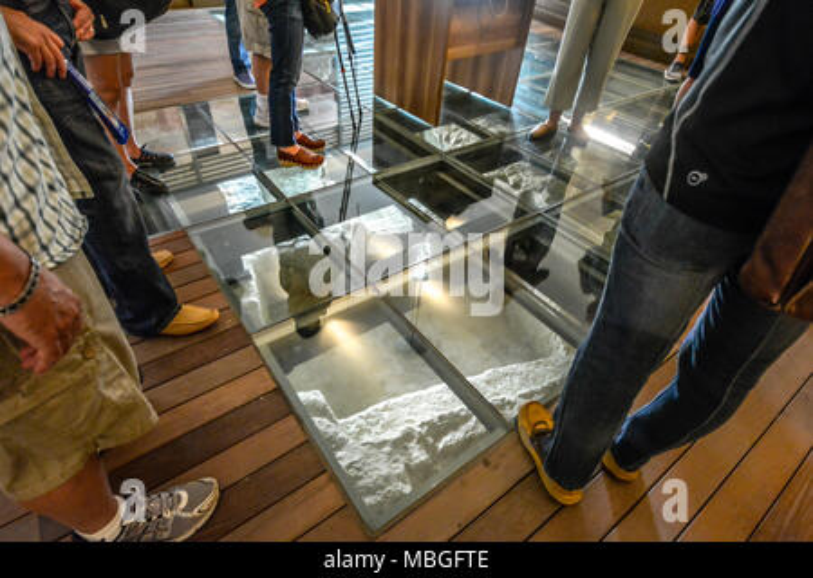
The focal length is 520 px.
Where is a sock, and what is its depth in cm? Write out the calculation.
Position in the image: (109, 528)
Endpoints: (94, 540), (123, 499)
Size in the image = sqrt((123 - 94)^2 + (540 - 499)^2) = 50 px
Real size ≈ 10.5 cm
Distance = focal length * real size / size in the image = 520 * 10.5 / 50 = 109.2 cm
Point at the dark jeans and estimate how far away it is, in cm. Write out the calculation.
Position in the image: (107, 203)
Endpoints: (38, 15), (154, 333)
Size in the image = sqrt((154 - 38)^2 + (333 - 15)^2) = 338 px
Real size ≈ 82.9 cm
Distance = focal length * real size / size in the image = 520 * 82.9 / 338 = 127.5 cm
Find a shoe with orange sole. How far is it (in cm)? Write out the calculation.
Position in the image: (539, 428)
Endpoints: (524, 405), (564, 504)
Size in the image = sqrt((564 - 524)^2 + (504 - 405)^2) = 107 px
Real size ≈ 29.2 cm
Distance = focal length * real size / size in the image = 520 * 29.2 / 107 = 141.9 cm
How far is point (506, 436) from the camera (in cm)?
145.2
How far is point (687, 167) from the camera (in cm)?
76.1
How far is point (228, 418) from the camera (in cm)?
141.6
